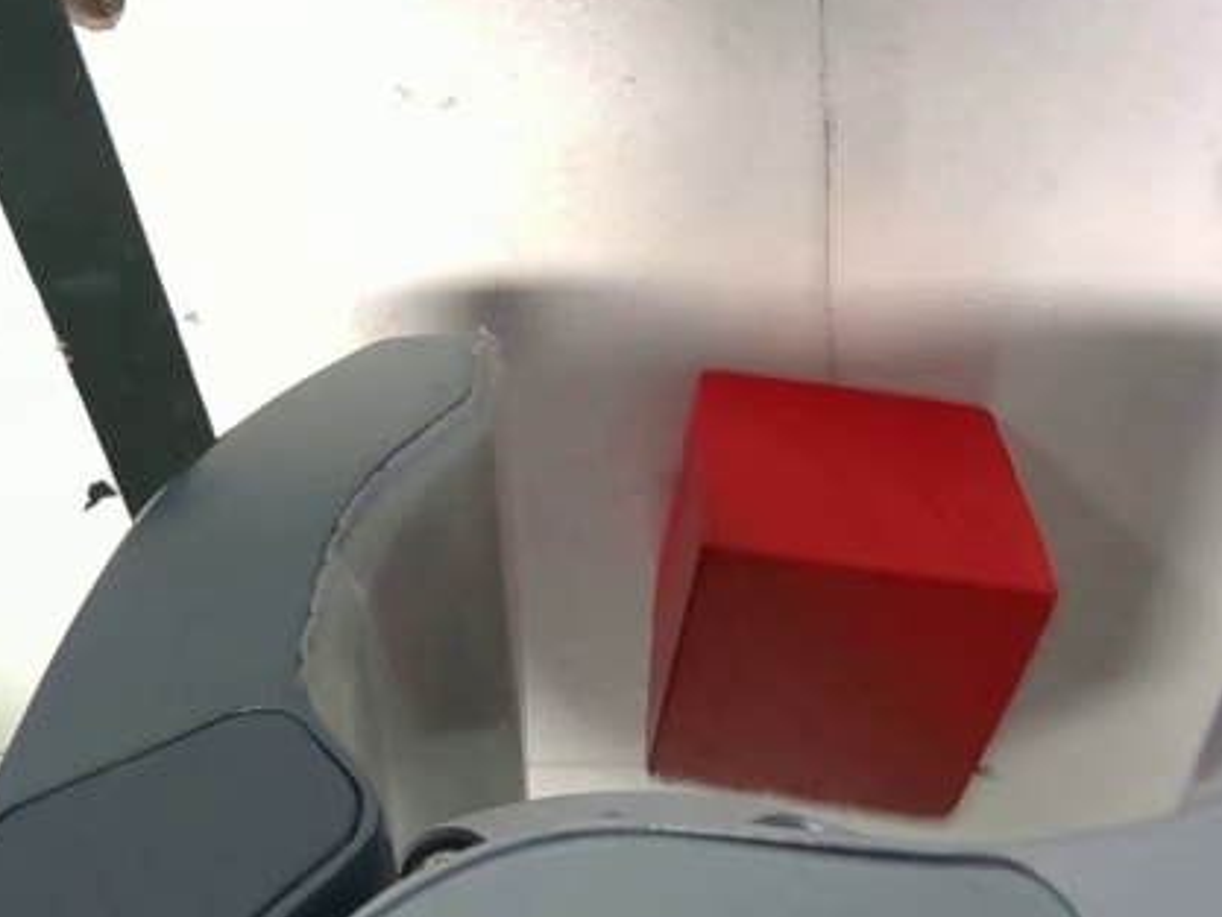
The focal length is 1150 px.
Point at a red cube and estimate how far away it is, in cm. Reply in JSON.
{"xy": [857, 581], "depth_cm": 12.4}
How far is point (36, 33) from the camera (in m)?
0.14
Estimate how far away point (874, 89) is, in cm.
13.3
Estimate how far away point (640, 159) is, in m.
0.14
